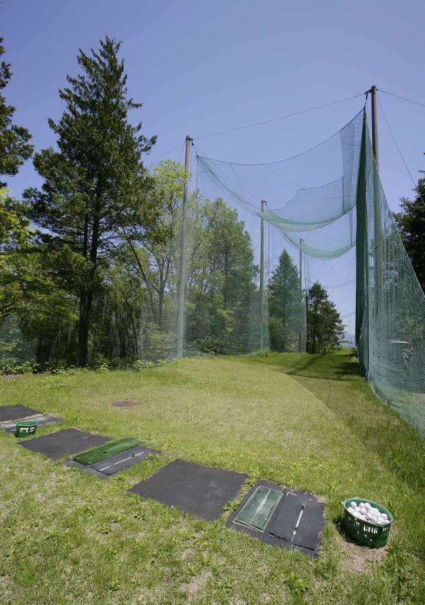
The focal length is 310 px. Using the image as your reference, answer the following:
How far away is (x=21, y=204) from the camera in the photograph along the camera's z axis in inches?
268

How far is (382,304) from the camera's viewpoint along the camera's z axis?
14.9 feet

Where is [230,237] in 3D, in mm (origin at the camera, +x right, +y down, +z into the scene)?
(551, -1934, 9305)

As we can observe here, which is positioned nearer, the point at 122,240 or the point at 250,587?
the point at 250,587

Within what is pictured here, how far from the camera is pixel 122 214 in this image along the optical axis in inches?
294

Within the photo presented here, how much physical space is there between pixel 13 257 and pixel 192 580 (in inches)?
280

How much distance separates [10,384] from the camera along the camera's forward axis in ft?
17.5

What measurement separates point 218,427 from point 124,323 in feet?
17.2

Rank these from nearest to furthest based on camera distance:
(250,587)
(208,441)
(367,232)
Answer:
(250,587) < (208,441) < (367,232)

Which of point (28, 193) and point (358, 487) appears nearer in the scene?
point (358, 487)

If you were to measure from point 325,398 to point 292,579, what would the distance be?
13.3 feet

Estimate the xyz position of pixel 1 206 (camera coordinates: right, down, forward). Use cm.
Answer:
(-447, -202, 659)

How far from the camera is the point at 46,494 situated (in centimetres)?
205

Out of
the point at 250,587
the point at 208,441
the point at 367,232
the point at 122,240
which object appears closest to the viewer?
the point at 250,587

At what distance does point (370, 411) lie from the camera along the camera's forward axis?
4.29 meters

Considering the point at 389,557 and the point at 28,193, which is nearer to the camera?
the point at 389,557

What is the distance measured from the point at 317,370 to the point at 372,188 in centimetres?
475

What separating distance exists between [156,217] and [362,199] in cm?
457

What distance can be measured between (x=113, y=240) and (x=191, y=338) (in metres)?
3.29

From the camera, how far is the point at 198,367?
25.2 ft

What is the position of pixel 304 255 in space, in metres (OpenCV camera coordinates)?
(2.90, -1.50, 9.86)

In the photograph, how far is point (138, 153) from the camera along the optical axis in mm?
7734

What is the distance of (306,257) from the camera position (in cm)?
979
